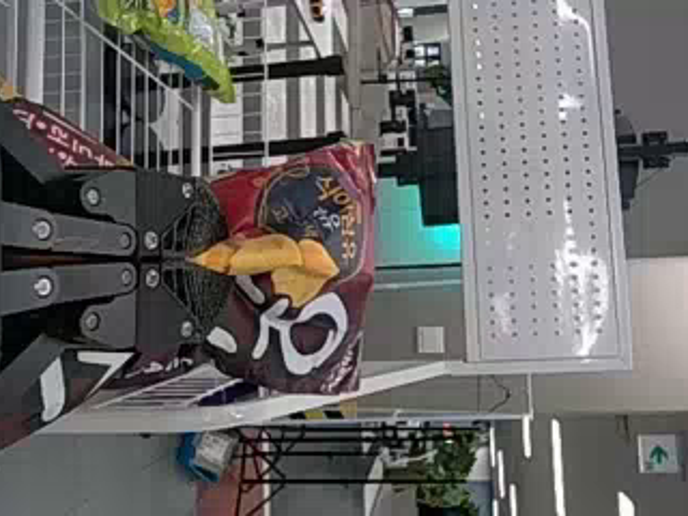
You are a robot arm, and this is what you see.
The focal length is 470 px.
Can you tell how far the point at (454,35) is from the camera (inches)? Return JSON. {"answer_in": 23.1}
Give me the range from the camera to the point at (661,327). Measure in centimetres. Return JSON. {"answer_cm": 198.6}
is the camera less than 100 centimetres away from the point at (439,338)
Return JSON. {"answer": false}
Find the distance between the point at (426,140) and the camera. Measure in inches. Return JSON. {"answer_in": 62.2}
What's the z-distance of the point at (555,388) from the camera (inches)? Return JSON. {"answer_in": 80.8}
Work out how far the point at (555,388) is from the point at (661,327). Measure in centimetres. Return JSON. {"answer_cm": 55.3}
